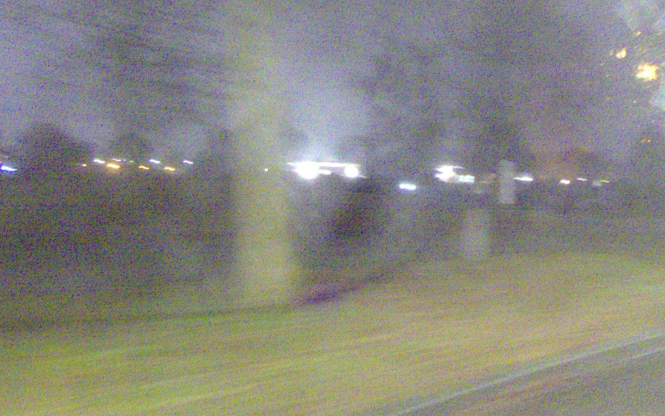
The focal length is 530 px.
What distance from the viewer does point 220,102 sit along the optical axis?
40.9 feet

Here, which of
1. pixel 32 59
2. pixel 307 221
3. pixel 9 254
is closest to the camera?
pixel 9 254

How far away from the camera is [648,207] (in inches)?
1050

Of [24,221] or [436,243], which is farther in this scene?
[24,221]

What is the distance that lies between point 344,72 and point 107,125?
8.35 meters

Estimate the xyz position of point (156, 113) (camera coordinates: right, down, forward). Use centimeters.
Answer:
(-445, -233, 1429)

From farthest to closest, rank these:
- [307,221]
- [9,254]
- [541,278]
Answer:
[307,221] > [9,254] > [541,278]

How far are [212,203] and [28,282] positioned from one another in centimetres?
1068

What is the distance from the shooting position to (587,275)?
8.22m

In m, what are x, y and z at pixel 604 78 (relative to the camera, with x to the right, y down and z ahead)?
(9.10, -4.15, 16.84)

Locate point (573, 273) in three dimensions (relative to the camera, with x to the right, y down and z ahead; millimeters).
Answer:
(3915, 1029, 8314)

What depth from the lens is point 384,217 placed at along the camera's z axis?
52.6ft

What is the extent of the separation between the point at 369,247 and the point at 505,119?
1033 centimetres

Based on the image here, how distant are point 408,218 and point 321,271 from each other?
863cm

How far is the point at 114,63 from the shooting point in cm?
1343

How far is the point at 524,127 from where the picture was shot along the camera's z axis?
60.4ft

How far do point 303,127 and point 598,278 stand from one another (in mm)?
5338

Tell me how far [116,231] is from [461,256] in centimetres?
712

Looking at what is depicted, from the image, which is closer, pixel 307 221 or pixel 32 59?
pixel 32 59

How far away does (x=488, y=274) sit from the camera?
8096mm

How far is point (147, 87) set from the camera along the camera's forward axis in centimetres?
1459

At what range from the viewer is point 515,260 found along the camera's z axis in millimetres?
9365

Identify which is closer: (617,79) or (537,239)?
(537,239)
